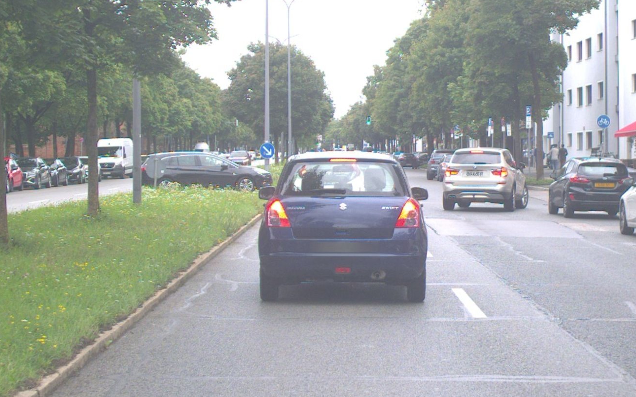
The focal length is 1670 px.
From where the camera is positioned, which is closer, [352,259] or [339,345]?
[339,345]

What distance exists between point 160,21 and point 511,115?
5134cm

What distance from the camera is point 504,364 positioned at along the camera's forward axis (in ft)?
39.5

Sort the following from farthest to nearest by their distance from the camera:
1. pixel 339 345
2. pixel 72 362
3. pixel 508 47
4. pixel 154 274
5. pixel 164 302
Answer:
pixel 508 47
pixel 154 274
pixel 164 302
pixel 339 345
pixel 72 362

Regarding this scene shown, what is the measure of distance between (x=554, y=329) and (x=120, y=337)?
13.0 feet

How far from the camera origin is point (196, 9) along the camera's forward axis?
27.6 metres

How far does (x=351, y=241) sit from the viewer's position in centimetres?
1584

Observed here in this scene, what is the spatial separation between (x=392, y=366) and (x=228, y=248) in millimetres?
12001

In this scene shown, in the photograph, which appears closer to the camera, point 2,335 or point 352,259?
point 2,335

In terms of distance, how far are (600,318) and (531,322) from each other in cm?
86

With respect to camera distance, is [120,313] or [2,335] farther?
[120,313]

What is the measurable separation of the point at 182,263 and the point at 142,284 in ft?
11.4

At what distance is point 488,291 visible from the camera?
60.5 ft

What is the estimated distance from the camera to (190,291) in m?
17.8

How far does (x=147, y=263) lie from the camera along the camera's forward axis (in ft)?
61.0

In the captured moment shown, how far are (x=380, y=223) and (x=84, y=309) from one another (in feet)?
11.5

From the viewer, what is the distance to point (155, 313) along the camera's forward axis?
48.2 ft

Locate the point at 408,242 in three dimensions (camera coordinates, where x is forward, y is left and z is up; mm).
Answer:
(15949, -863, -417)

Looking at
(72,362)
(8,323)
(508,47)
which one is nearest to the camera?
(72,362)

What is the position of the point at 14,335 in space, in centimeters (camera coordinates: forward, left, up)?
(1157, 209, -94)

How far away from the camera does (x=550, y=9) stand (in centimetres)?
6944

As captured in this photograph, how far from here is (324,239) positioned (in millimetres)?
15884

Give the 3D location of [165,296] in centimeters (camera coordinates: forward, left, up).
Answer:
(1590, 144, -93)
